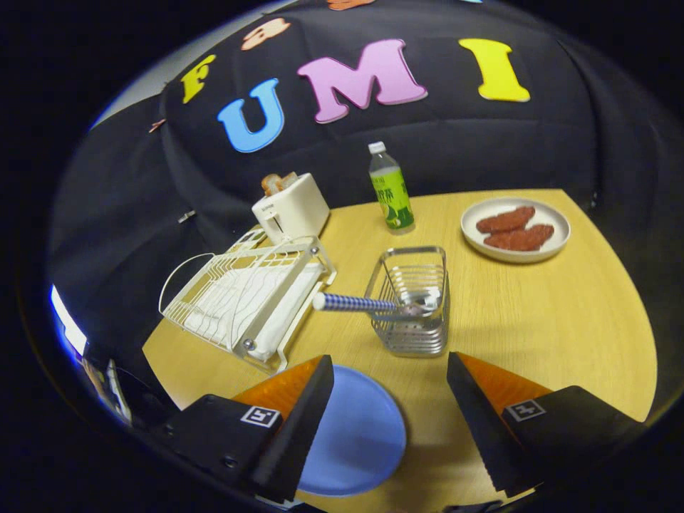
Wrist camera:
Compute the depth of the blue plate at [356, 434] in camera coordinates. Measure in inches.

6.4 inches

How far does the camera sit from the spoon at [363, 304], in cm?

20.1 centimeters

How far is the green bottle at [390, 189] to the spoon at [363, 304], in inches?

10.9 inches

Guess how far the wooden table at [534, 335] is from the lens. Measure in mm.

169 millimeters

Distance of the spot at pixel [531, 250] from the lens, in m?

0.260 meters

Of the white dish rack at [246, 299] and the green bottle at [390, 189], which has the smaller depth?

the green bottle

